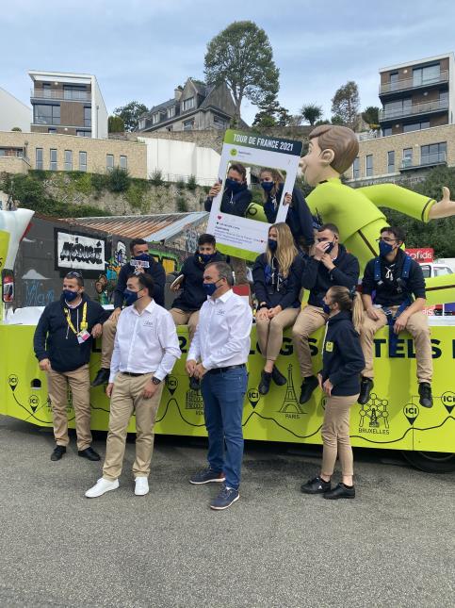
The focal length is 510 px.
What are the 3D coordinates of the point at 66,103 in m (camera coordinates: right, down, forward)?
(-19.84, -24.71, 63.16)

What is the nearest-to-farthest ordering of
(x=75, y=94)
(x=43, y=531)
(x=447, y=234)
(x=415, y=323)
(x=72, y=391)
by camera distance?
(x=43, y=531)
(x=415, y=323)
(x=72, y=391)
(x=447, y=234)
(x=75, y=94)

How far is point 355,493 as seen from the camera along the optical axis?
4203 mm

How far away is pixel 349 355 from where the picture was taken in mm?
3910

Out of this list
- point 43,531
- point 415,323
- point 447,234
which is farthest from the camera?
point 447,234

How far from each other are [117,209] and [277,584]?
157 feet

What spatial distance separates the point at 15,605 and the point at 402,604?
203cm

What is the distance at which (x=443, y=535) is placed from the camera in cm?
347

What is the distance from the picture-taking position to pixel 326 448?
411 centimetres

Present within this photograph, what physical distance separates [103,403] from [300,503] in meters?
2.41

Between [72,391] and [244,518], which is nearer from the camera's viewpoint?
[244,518]

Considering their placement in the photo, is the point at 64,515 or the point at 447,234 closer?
the point at 64,515

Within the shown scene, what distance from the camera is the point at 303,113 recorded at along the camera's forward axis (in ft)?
197

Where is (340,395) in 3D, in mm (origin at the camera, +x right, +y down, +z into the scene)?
(877, 709, 3979)

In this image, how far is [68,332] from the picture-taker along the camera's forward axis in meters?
5.05

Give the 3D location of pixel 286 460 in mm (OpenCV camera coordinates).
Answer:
(585, 1540, 5051)

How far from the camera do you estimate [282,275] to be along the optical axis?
472 centimetres

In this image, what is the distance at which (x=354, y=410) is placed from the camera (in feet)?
15.0

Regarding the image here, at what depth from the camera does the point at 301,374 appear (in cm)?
456

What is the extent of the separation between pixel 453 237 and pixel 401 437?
29.7m

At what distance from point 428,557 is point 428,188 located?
37.4 m

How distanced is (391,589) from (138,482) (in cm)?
213

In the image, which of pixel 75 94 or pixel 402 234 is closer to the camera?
pixel 402 234
